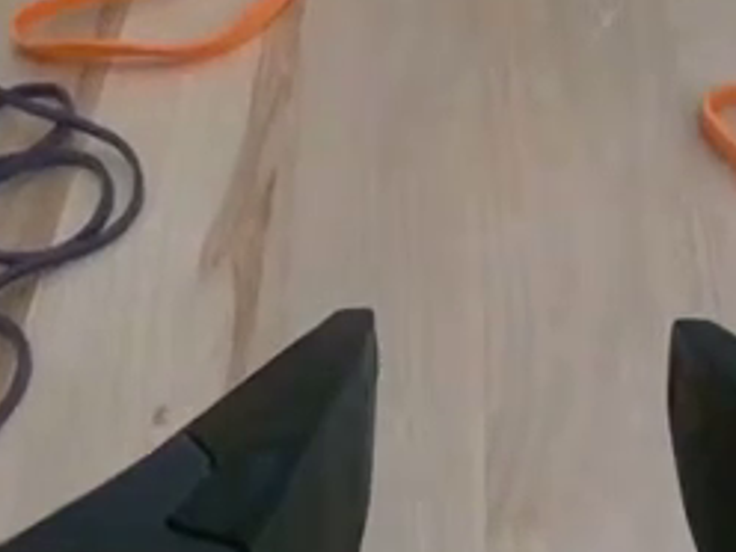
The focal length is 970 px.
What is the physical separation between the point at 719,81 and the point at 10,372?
169 millimetres

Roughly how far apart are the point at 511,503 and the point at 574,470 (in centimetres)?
1.3

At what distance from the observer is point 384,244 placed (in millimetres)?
205

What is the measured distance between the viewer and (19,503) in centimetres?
18.2

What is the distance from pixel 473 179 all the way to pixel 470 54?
1.58 inches

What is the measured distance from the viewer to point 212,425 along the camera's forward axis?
0.254ft

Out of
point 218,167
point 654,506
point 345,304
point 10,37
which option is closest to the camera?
point 654,506

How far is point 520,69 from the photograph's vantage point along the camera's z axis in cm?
23.0

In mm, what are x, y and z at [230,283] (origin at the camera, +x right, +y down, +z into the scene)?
(-28, 1, 204)

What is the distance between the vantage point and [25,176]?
0.226 meters

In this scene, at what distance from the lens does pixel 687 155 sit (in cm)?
21.0

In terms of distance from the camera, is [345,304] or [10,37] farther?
[10,37]

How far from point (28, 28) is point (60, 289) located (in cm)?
8.7

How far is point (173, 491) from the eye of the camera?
67 mm

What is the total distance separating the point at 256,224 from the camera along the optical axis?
0.212 meters

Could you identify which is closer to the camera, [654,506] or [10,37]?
[654,506]

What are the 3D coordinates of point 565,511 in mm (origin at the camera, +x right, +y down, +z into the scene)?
(35, 41, 170)

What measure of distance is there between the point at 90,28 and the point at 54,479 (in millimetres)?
124

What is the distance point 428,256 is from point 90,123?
87 mm

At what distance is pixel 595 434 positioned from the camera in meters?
0.177

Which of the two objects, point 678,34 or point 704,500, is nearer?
point 704,500

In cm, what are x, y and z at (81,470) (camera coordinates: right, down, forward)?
(-5.2, 3.5, 18.5)

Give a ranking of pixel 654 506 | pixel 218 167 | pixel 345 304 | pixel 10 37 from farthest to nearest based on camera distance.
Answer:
pixel 10 37, pixel 218 167, pixel 345 304, pixel 654 506
